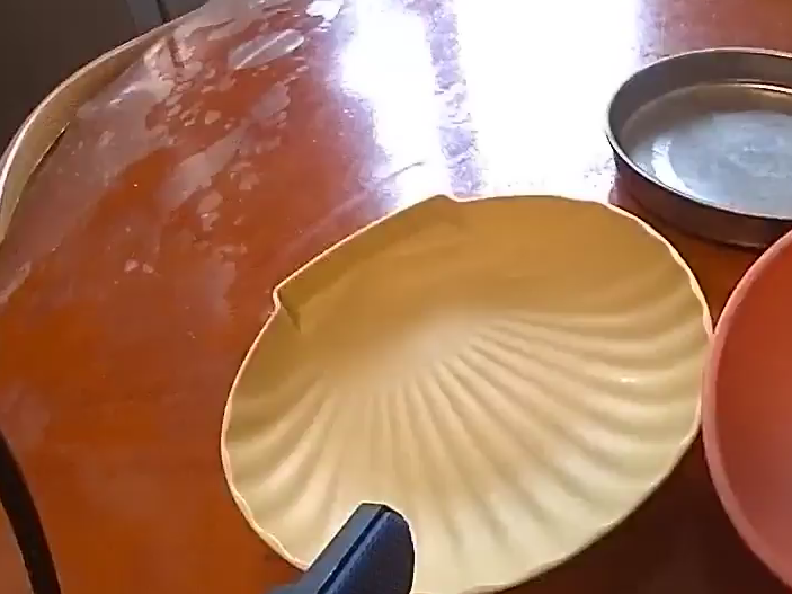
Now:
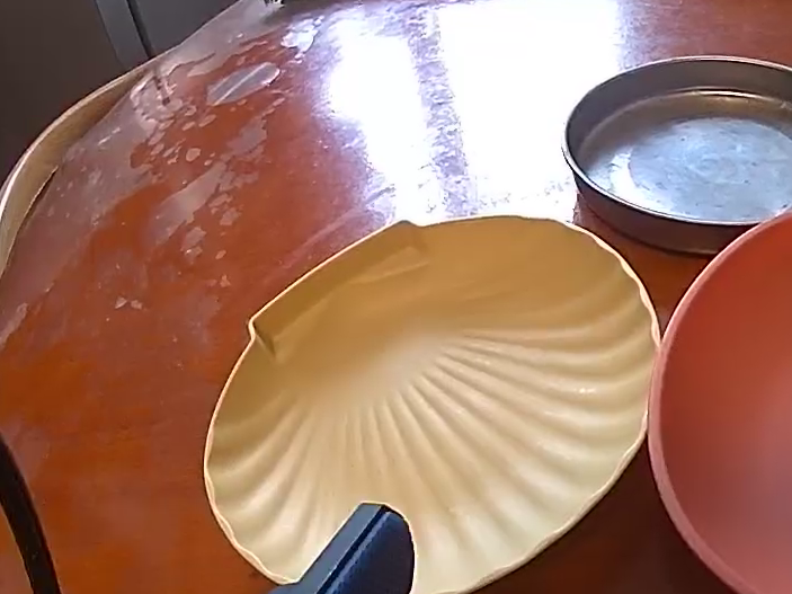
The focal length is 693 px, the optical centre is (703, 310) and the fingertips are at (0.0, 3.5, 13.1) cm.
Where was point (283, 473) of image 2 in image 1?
[304, 452]
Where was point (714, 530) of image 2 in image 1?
[770, 527]
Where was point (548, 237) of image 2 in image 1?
[592, 219]
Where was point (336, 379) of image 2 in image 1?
[364, 356]
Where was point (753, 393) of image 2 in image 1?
out of view
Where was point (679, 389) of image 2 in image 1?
[733, 381]
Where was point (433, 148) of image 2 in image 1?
[459, 125]
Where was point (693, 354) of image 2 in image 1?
[746, 346]
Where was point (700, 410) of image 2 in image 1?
[753, 404]
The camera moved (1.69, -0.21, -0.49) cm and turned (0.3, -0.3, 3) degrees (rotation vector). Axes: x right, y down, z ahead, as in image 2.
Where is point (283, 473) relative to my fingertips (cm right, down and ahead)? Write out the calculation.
Same point in image 1: (304, 452)
Lens distortion: too large to triangulate
Estimated depth ~ 18.6 cm
Right of the camera ~ -13.3 cm
Down from the camera ~ 5.2 cm
Offset = (right, down, depth) - fingertips = (-13.3, 5.2, 18.6) - (0.0, 3.5, 13.1) = (-13.3, 1.7, 5.5) cm
Is that point where the fingertips would close? no
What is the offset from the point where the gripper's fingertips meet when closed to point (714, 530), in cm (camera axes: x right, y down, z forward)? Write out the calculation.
Same point in image 1: (770, 527)
Lens distortion: small
Without the rotation = (770, 527) rotated by (-0.3, 0.3, -3) degrees = (785, 527)
Shift in x = 785 - 714 = 71 px
Pixels from centre = 785 - 703 = 82 px
Depth = (focal length * move right - pixels from centre * move ahead) / shift = (693 * 1.69 - 82 * (-0.49)) / 71 = (1171.17 - (-40.18)) / 71 = 1211.35 / 71 = 17.1 cm
Right of the camera ~ 0.3 cm
Down from the camera ~ 5.6 cm
Offset = (right, down, depth) - fingertips = (0.3, 5.6, 17.1) - (0.0, 3.5, 13.1) = (0.3, 2.1, 4.0) cm
Is that point where the fingertips would close? no
